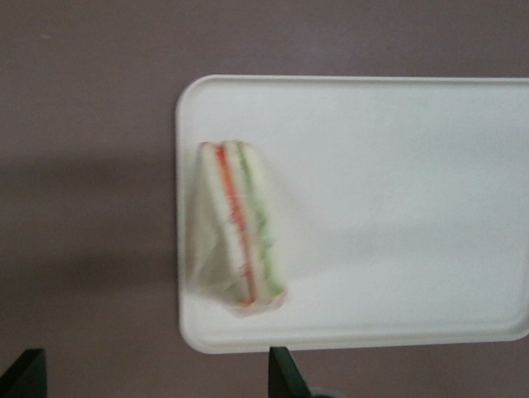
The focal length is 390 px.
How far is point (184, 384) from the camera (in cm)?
40.6
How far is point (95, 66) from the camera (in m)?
0.341
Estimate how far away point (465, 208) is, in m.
0.388
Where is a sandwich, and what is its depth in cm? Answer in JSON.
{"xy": [242, 226], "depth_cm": 30.4}
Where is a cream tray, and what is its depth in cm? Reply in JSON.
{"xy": [394, 201], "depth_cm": 38.2}
